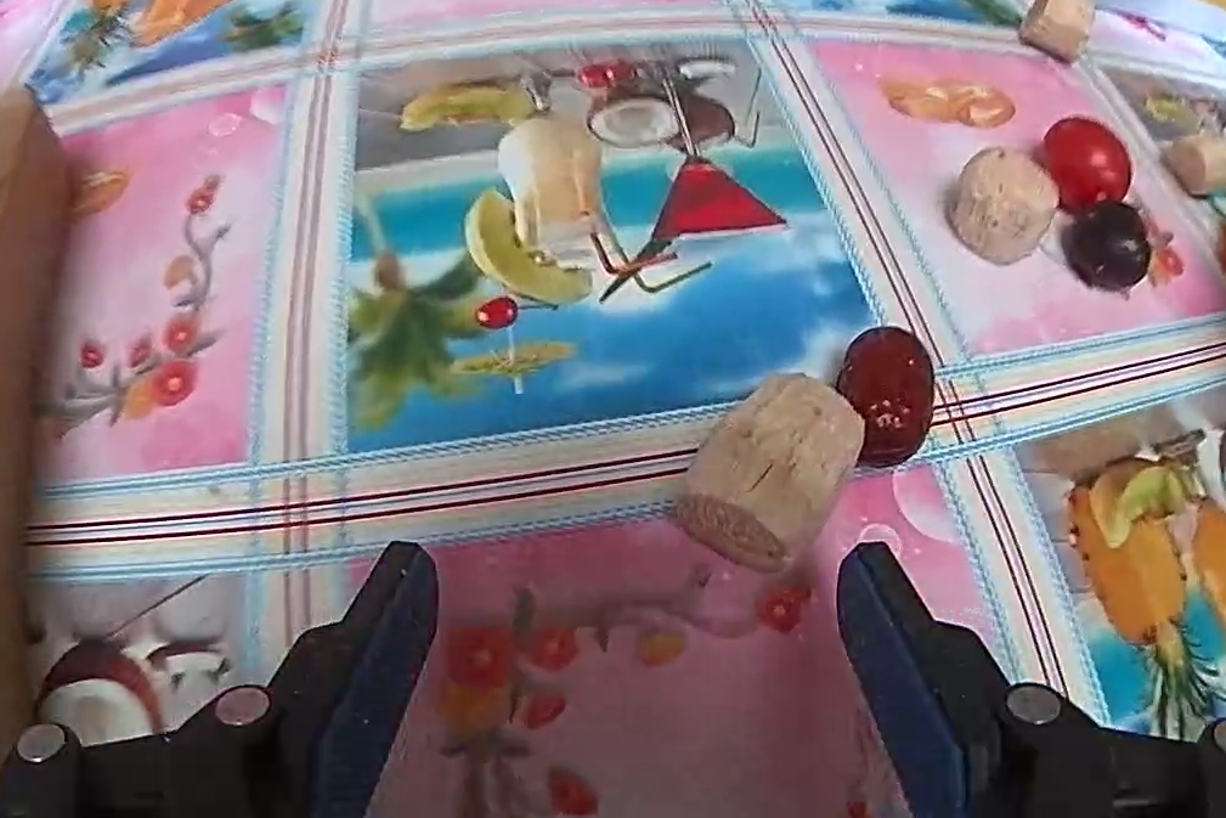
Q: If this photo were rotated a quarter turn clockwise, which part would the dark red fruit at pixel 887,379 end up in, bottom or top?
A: bottom
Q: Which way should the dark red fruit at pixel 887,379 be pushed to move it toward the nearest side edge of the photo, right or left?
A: right
